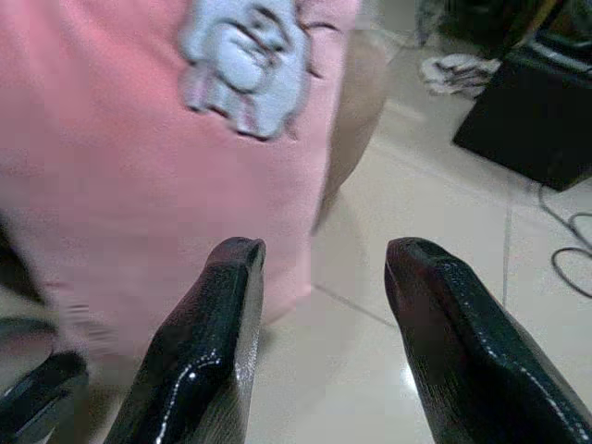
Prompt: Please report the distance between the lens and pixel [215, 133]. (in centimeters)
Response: approx. 24.7 centimeters

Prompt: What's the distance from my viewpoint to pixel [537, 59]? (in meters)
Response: approx. 1.020 meters

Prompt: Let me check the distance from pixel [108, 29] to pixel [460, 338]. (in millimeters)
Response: approx. 230 millimeters

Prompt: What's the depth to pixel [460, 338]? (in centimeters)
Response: approx. 6.2 centimeters

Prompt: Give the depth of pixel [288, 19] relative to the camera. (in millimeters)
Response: approx. 229 millimeters

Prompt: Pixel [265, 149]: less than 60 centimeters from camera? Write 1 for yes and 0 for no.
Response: 1

